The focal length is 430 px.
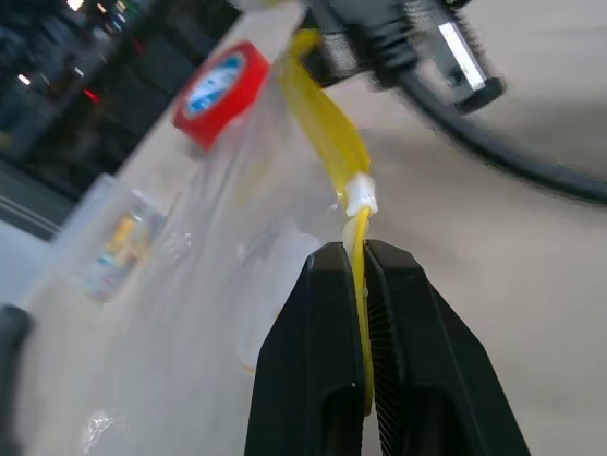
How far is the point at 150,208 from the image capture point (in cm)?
42.9

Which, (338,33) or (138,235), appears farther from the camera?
(138,235)

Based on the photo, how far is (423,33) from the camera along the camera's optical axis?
0.115 meters

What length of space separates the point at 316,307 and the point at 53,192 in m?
0.738

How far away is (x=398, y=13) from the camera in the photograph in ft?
0.354

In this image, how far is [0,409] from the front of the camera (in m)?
0.366

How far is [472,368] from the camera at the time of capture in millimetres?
62

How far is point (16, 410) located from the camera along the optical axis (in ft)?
1.269

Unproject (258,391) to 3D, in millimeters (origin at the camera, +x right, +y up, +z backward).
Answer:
(-6, -23, -62)

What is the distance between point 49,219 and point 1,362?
0.334 meters

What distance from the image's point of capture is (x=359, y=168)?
10.9 centimetres

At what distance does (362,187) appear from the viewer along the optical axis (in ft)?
0.335

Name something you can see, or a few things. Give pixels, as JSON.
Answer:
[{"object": "clear plastic bag", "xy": [226, 227]}]

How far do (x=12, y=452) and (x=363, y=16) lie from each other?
15.84 inches

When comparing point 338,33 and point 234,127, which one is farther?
point 234,127

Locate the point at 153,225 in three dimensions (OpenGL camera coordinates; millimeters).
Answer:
(-139, 2, -405)

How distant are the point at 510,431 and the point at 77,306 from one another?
0.469 m
